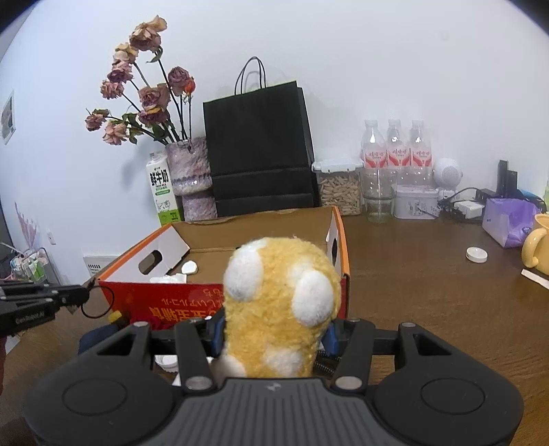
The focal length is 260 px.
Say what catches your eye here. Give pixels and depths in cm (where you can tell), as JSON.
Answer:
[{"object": "small white disc", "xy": [476, 255], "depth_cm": 32.4}, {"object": "plush toy", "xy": [281, 302], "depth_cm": 9.2}, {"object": "thin black hair tie", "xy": [98, 303]}]

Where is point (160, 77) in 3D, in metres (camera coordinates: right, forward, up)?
(-0.377, 0.635, 0.559)

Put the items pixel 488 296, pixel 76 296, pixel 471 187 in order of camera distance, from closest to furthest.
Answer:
1. pixel 76 296
2. pixel 488 296
3. pixel 471 187

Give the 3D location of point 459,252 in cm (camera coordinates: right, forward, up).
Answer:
(31.9, 35.8, -0.7)

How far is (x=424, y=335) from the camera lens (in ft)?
0.25

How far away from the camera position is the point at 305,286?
0.304 ft

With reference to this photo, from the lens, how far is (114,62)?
1.355ft

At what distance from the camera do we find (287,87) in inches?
19.04

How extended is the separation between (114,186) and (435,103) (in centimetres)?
115.2

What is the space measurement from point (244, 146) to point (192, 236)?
253 millimetres

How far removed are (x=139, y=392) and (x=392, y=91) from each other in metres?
0.72

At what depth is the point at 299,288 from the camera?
0.304 feet

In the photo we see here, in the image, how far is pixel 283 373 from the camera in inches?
3.56

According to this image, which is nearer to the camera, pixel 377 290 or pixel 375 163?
pixel 377 290

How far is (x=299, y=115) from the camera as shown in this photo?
504mm

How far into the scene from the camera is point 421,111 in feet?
1.69

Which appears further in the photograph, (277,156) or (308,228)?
(277,156)

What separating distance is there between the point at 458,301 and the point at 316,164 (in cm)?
43.8
